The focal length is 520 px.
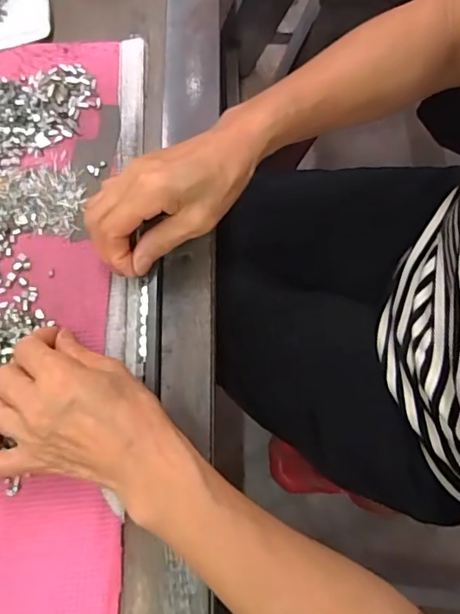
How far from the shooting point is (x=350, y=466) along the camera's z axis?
0.576 m

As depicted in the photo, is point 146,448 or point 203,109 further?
point 203,109

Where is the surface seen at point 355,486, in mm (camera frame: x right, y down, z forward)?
(127, 178, 566)

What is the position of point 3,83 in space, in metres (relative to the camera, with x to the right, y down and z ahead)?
(-0.196, -0.193, 0.424)

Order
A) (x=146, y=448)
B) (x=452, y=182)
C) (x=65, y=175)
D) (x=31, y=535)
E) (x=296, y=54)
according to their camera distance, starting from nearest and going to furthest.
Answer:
1. (x=146, y=448)
2. (x=31, y=535)
3. (x=65, y=175)
4. (x=452, y=182)
5. (x=296, y=54)

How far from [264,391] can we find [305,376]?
0.050 metres

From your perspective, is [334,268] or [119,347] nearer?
[119,347]

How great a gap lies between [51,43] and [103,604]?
435 mm

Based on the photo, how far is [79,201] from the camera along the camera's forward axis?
1.345 feet

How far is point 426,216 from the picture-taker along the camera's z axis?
600mm

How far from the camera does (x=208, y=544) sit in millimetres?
309

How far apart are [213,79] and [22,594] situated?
407 millimetres

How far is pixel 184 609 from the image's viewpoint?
372 mm

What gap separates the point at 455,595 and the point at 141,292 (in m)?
0.780

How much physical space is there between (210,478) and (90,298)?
161 millimetres

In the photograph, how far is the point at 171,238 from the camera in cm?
35.5

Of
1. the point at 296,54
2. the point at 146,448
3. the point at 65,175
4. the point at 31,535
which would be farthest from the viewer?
the point at 296,54

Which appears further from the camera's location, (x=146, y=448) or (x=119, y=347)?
(x=119, y=347)

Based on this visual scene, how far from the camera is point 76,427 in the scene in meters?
0.314

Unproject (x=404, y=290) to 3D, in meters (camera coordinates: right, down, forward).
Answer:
(0.162, -0.018, 0.496)

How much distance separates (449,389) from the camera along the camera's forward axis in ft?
1.410

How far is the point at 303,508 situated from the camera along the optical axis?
103.2 cm

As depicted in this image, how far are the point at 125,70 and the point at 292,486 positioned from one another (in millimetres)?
840
